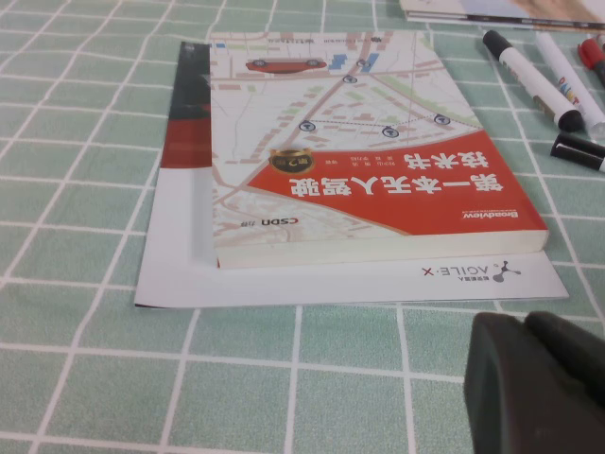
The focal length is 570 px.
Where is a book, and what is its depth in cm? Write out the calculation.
Pixel: (354, 155)
Edges: (212, 152), (490, 140)
Size in the image = √((490 - 212)² + (152 - 140)²) = 278 px
Actual size ≈ 18.2 cm
Depth = focal length × actual size / size in the image = 570 × 18.2 / 278 = 37.3 cm
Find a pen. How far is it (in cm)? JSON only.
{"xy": [546, 96], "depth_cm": 42.4}
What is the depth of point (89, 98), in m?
0.453
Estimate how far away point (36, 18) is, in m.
0.567
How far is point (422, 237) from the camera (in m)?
0.308
